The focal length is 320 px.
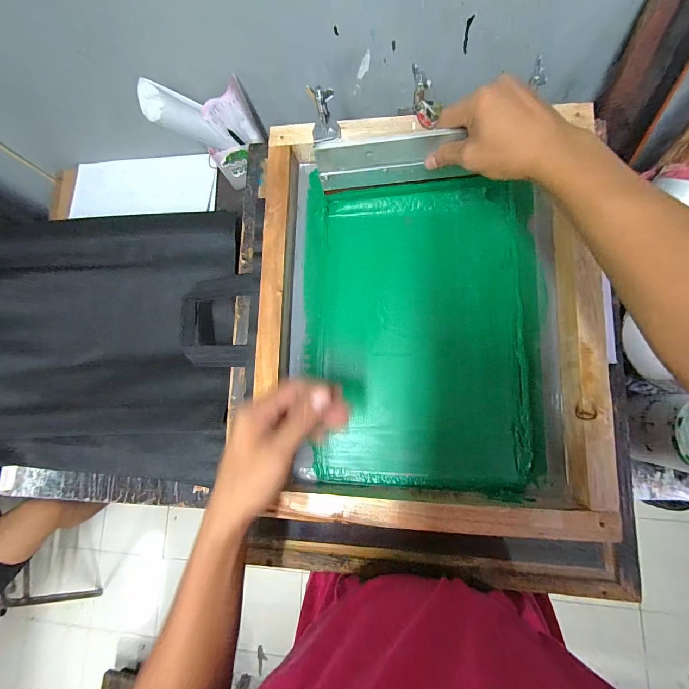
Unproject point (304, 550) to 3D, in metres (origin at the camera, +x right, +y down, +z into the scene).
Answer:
(-0.053, 0.266, 0.407)

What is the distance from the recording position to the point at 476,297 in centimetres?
42.7

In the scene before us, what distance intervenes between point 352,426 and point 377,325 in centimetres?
13.7

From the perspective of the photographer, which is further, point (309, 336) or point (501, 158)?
point (309, 336)

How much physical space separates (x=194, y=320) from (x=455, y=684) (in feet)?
1.599

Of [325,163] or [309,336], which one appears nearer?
[325,163]

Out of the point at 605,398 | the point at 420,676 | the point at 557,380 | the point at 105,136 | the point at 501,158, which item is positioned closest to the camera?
the point at 420,676

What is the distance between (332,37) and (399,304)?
38.4cm

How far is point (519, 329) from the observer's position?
1.343ft

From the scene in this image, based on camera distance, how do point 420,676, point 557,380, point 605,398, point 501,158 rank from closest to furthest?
point 420,676
point 501,158
point 605,398
point 557,380

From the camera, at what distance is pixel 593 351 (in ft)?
1.184

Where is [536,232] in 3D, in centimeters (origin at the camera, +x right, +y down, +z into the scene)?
(25.3, -14.7, 42.1)

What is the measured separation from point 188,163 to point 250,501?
2.254 ft

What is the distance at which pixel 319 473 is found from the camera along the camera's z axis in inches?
15.99

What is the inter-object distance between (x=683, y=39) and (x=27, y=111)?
1140 mm

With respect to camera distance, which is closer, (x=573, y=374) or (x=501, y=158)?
(x=501, y=158)

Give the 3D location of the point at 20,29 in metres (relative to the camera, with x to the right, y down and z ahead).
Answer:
(-0.654, -0.636, 0.624)

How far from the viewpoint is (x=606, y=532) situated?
33.8 centimetres

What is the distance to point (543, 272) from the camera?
1.361 ft

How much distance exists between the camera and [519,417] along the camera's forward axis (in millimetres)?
396

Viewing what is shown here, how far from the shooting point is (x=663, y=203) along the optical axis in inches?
9.21

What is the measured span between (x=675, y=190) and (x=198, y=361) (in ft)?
2.306

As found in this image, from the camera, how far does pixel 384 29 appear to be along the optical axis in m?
0.429
